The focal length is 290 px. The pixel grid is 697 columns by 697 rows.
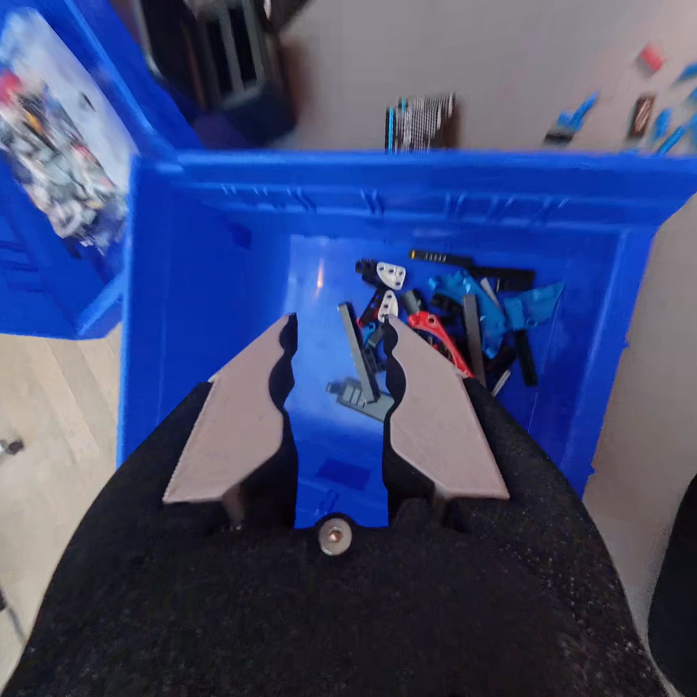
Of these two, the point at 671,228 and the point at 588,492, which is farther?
the point at 588,492

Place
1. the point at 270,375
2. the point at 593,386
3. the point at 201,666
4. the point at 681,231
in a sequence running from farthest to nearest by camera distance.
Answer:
1. the point at 681,231
2. the point at 593,386
3. the point at 270,375
4. the point at 201,666

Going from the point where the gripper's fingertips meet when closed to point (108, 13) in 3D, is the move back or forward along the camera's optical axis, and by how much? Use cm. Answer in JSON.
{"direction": "forward", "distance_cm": 9.7}

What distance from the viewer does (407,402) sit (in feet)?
0.280

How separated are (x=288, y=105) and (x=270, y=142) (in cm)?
3.4

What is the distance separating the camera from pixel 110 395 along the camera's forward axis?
4.145 ft

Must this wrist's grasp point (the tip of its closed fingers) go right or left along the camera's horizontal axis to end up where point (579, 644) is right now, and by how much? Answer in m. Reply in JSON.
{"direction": "right", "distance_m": 0.032}

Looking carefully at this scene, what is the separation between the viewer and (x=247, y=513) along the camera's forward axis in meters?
0.065

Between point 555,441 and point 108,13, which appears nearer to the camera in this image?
point 555,441

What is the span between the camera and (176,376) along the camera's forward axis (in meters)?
0.228

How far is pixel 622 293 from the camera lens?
159 mm

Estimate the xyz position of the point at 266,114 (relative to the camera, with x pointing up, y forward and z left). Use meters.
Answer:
(0.181, 0.227, 0.063)

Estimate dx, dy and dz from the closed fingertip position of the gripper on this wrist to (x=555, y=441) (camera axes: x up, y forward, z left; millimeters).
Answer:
(-73, 32, -131)

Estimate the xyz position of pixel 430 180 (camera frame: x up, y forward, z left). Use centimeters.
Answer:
(8.2, 14.3, -4.0)

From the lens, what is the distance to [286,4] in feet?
0.790

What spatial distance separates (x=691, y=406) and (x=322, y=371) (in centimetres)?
26.1

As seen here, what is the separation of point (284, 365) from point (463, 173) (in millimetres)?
118

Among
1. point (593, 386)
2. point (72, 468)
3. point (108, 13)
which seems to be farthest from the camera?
point (72, 468)

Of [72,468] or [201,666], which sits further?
[72,468]

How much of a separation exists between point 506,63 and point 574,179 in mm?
150

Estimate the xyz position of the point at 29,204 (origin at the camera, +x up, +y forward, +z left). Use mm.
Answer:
(148, 301, 328)

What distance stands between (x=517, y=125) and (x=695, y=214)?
0.126 metres

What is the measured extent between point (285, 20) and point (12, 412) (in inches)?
82.64

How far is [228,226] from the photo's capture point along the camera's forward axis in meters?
0.247

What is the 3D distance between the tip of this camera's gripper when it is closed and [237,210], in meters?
0.144

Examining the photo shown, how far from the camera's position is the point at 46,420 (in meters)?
1.385

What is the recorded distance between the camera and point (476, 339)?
0.214 metres
